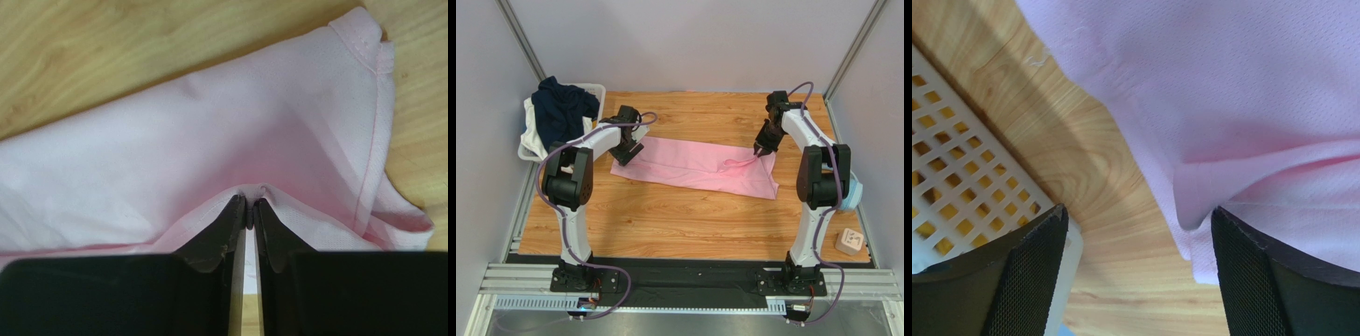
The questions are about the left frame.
The pink cloth at pixel column 165, row 161 sits 21.5 centimeters from the camera.
To grasp the pink cloth at pixel column 165, row 161, the jaws have to slide left.
